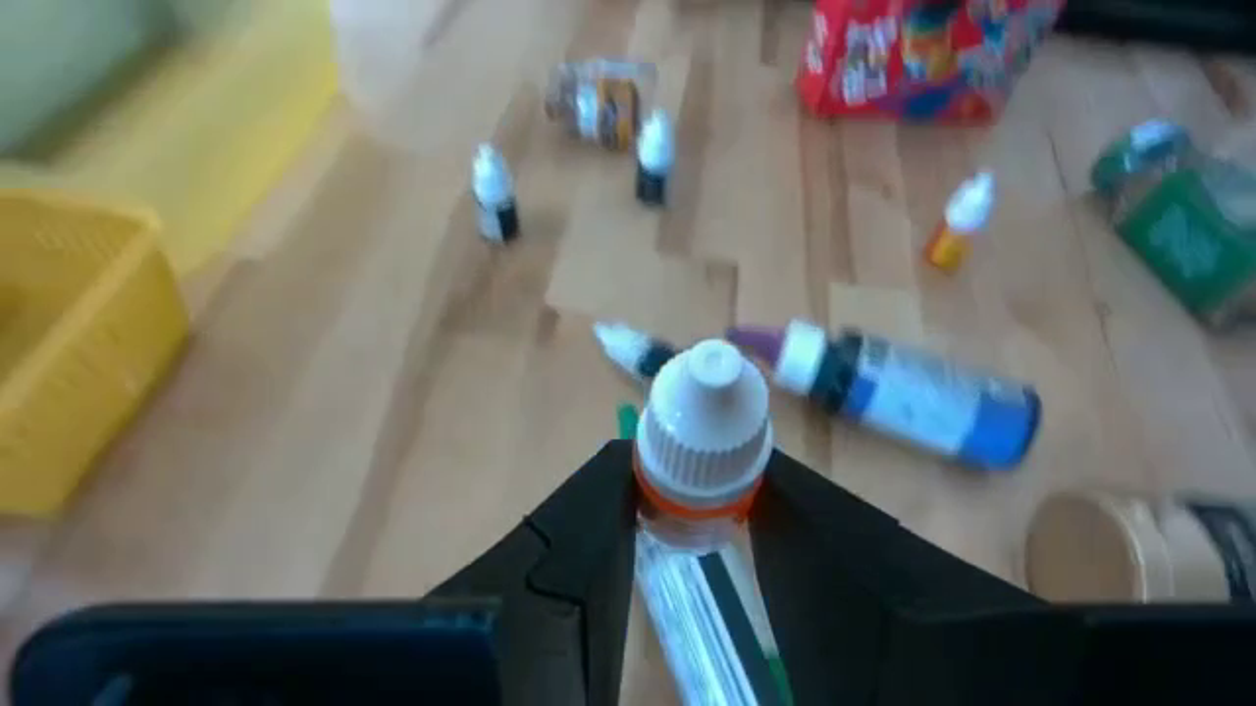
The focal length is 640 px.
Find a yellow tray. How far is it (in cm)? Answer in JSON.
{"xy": [93, 316], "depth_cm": 20.9}
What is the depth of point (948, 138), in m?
0.38
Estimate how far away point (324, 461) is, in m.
0.24
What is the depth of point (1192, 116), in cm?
40.6
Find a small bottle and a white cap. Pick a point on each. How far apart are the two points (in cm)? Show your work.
Small bottle: at (939, 404), depth ≈ 23.4 cm
White cap: at (703, 428), depth ≈ 6.8 cm
Gap across the image ≈ 10.6 cm
Depth gap = 23.4 − 6.8 = 16.6 cm
Straight-line distance = √(gap across the image² + depth gap²) = √(10.6² + 16.6²) = 19.7 cm
